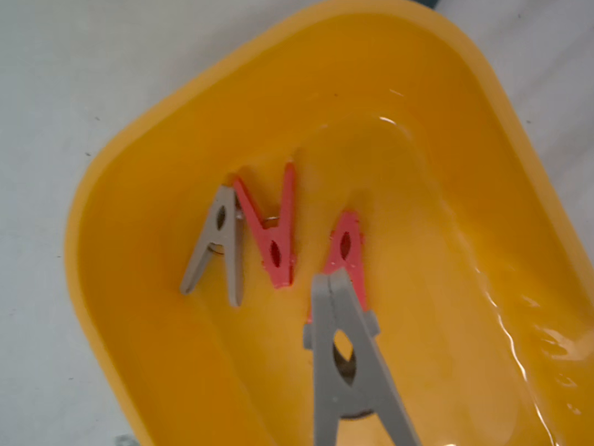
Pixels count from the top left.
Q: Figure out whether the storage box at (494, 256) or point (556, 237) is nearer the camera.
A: point (556, 237)
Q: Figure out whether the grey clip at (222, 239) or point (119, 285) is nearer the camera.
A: point (119, 285)
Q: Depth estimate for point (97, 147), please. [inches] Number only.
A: 8.6
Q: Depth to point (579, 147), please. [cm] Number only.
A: 17.3
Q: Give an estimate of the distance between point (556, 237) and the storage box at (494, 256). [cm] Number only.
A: 5.1
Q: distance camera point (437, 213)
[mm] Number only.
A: 183
